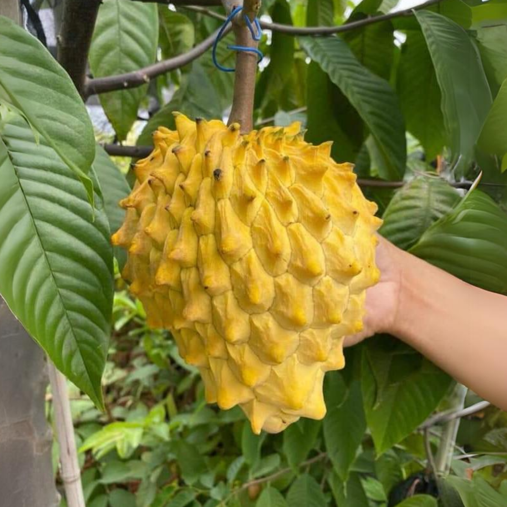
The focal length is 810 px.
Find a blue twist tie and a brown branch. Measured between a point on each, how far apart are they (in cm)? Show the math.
Blue twist tie: pixel (237, 48), depth: about 57.2 cm
Brown branch: pixel (148, 70), depth: about 71.2 cm
Offset in the image plane: about 8.3 cm
Depth offset = 71.2 - 57.2 = 14.0 cm
Distance = sqrt(offset in the image plane^2 + depth offset^2) = sqrt(8.3^2 + 14.0^2) = 16.3 cm
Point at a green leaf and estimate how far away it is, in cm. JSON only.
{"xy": [457, 83], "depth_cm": 66.5}
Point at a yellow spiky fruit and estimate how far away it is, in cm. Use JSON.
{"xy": [252, 260], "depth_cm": 55.7}
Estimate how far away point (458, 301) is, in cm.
65.6
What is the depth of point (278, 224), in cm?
56.0
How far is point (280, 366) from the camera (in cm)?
57.8
